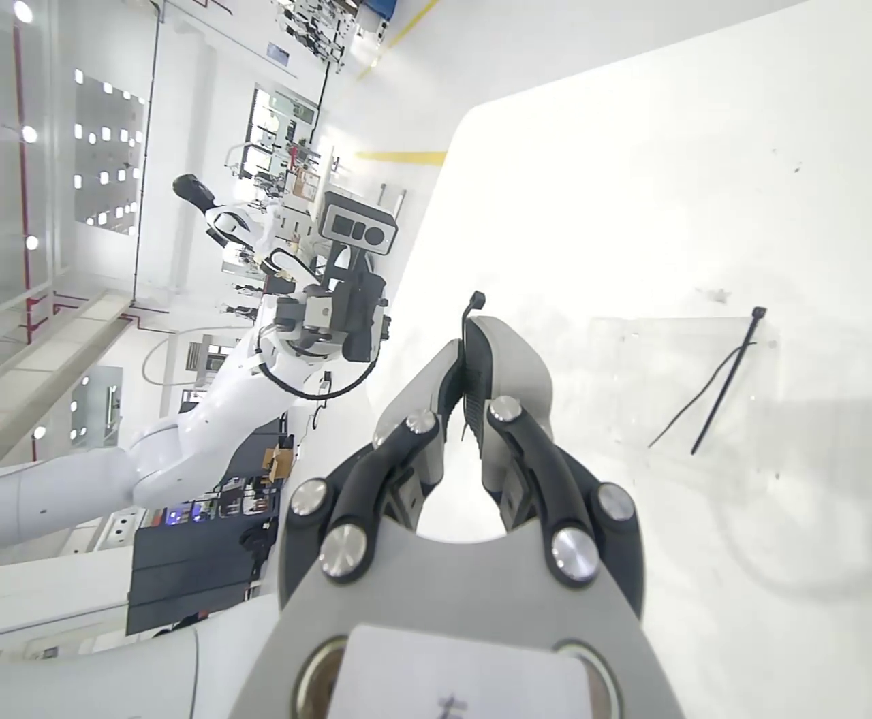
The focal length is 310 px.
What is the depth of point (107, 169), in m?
5.072
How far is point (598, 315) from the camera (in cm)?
26.0
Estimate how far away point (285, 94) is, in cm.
549.9
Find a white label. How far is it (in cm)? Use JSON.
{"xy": [392, 675], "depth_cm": 4.5}
